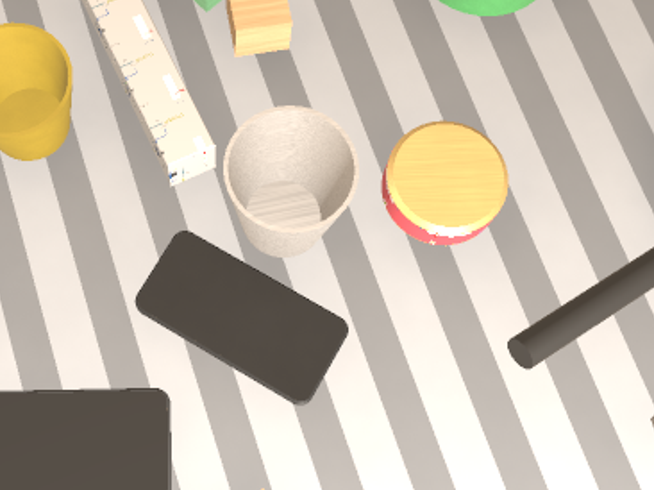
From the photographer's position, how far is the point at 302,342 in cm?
72.6

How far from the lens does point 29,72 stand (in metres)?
0.746

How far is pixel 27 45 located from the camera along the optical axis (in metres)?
0.717

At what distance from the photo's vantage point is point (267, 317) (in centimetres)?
72.9

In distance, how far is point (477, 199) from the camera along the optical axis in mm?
739

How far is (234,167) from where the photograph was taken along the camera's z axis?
2.241 ft

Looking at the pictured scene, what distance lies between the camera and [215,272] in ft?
2.408
